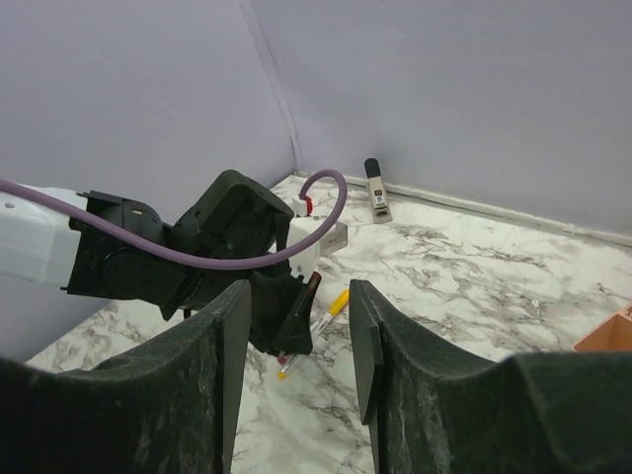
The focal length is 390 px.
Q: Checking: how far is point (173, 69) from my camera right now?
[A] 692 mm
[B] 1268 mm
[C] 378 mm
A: A
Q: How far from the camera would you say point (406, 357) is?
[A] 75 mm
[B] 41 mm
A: A
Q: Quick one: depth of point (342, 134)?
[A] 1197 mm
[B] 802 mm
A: B
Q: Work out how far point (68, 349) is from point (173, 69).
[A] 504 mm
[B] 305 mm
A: A
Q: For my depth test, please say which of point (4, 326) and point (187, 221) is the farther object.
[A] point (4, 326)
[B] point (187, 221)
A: A
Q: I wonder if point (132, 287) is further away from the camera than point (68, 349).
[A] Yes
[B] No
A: B
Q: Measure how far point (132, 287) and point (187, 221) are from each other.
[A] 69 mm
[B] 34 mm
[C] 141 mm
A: A
